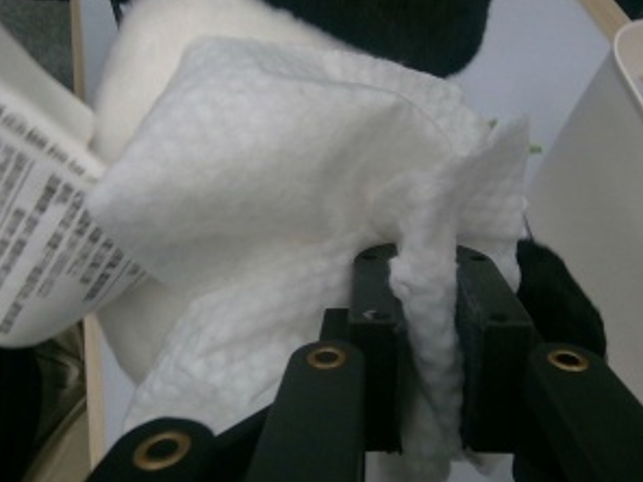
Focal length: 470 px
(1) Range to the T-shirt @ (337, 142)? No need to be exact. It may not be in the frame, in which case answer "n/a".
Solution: n/a
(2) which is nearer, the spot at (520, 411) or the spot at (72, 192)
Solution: The nearer to the camera, of the spot at (520, 411) and the spot at (72, 192), is the spot at (520, 411).
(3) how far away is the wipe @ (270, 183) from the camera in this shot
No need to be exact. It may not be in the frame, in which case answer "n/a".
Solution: In camera coordinates, the wipe @ (270, 183) has a depth of 4in.
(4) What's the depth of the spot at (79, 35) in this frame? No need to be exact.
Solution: In this image, the depth of the spot at (79, 35) is roughly 17in.
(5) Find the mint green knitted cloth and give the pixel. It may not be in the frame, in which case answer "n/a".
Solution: n/a
